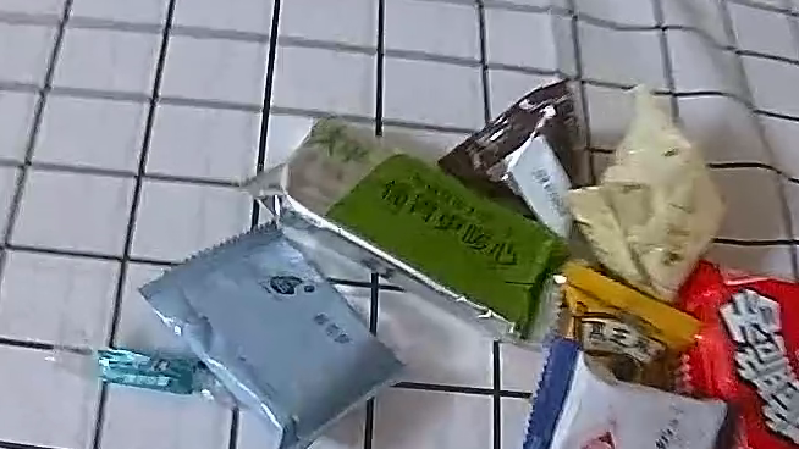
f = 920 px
Question: Quick check: is the pale blue packet at x=251, y=304 less than 3 cm wide?
Answer: No

Question: In this wrist-camera shot, is the red bag at x=793, y=354 to the right or the left of the green packet at x=380, y=205?
Answer: right

Question: To get to the red bag at x=793, y=354, must the pale blue packet at x=251, y=304 move right or left in the picture?
Answer: right

Question: The green packet at x=380, y=205 won't move. To reach it, does the pale blue packet at x=251, y=304 go up or down in the image?
Answer: up

Question: Up or down in the image: which way must the red bag at x=793, y=354 move to reach the green packet at x=380, y=205?
Answer: up

